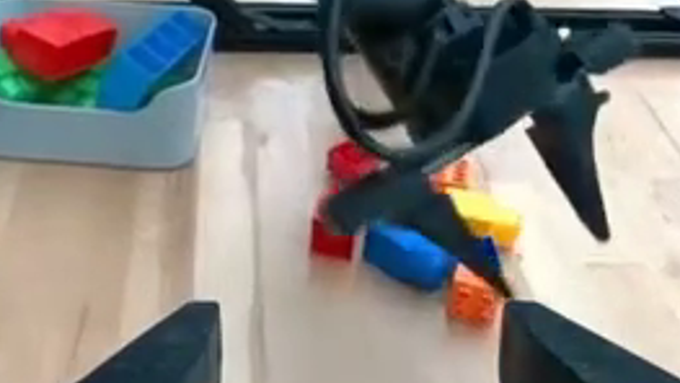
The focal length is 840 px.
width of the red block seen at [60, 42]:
8.8 centimeters.
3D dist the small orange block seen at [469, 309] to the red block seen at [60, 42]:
36.9 centimeters.
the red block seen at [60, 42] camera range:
65.8 centimeters.
